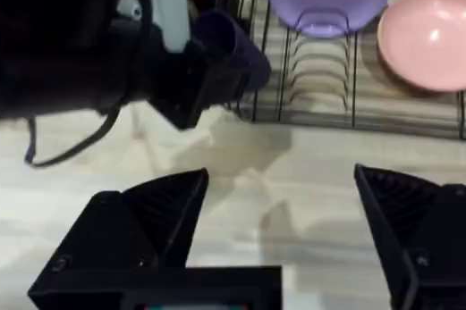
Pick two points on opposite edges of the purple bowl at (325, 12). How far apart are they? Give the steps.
True size ≈ 15.5 cm
Edges: (276, 12), (379, 12)
Size in the image = 379 − 276 = 103 px
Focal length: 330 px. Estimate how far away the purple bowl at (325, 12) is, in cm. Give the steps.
Distance from the camera = focal length × true size / size in the image = 330 × 15.5 / 103 = 49.7 cm
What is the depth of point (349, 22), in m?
0.511
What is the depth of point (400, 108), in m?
0.496
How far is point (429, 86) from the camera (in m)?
0.455
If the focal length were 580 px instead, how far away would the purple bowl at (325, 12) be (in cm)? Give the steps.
Distance from the camera = focal length × true size / size in the image = 580 × 15.5 / 103 = 87.3 cm
